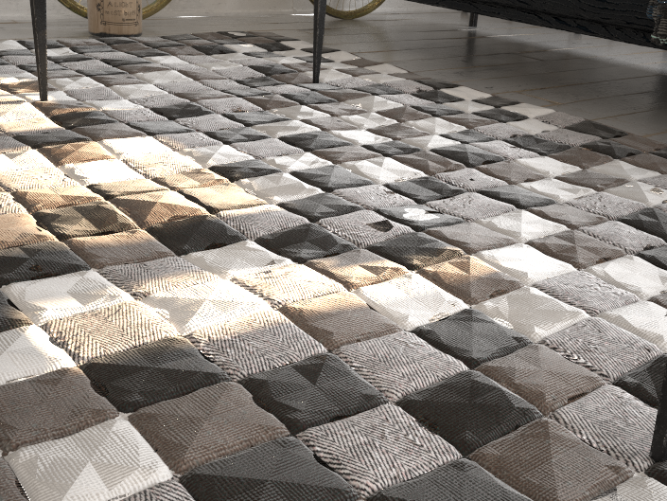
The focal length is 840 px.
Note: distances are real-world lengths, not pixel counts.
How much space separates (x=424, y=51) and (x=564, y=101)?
75cm

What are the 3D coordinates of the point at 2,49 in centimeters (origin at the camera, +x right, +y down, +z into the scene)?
(-88, -54, 225)

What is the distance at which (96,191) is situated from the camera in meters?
1.26

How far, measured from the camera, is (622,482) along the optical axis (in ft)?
2.25

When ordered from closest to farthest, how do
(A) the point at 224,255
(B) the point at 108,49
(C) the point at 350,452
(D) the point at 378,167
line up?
(C) the point at 350,452, (A) the point at 224,255, (D) the point at 378,167, (B) the point at 108,49

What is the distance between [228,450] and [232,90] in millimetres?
1399

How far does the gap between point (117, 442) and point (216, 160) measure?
0.81 metres

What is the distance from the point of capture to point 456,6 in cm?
244

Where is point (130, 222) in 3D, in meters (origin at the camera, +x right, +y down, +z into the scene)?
(-0.28, -0.04, 1.15)

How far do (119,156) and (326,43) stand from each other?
1.56 meters

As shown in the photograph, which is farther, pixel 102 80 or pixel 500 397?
pixel 102 80

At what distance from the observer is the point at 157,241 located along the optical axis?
111 cm

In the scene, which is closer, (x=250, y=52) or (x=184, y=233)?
(x=184, y=233)

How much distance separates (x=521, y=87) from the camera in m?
2.35

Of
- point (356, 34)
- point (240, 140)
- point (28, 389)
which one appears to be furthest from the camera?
point (356, 34)

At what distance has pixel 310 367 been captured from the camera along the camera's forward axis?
0.82 metres

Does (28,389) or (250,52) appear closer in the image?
(28,389)

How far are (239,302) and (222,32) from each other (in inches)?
78.5

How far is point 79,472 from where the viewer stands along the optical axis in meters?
0.65

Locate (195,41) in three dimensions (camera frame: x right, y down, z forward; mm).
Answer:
(-416, -631, 2524)

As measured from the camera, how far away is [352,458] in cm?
69

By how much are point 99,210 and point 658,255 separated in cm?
79

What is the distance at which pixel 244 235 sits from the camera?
45.0 inches
